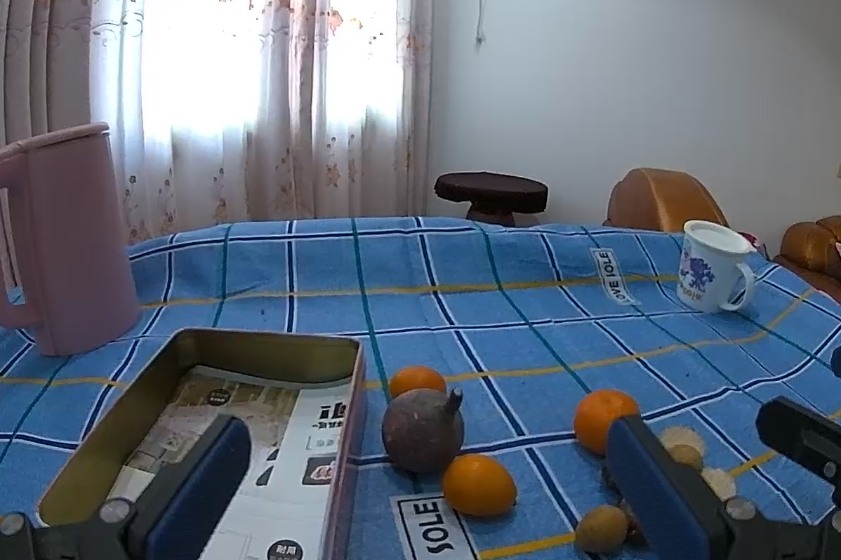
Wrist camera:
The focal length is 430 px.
Which of the white enamel mug or the dark purple fruit at (x=421, y=429) would come nearer the other if slid rightward in the camera's view? the dark purple fruit
Trimming the image from the top edge downward, which of the dark purple fruit at (x=421, y=429) or the white enamel mug stays visible longer? the dark purple fruit
Suppose a toss meant for the dark purple fruit at (x=421, y=429) hit the white enamel mug instead. Did it go wide to the right or left of the target, as seen by the camera? right
If this photo were placed immediately to the right of another photo, would the pink pitcher be closer to the join than to this photo's outer edge? yes
Sliding the camera sideways to get the pink pitcher out of the shot quickest, which way should it move, left or right? right
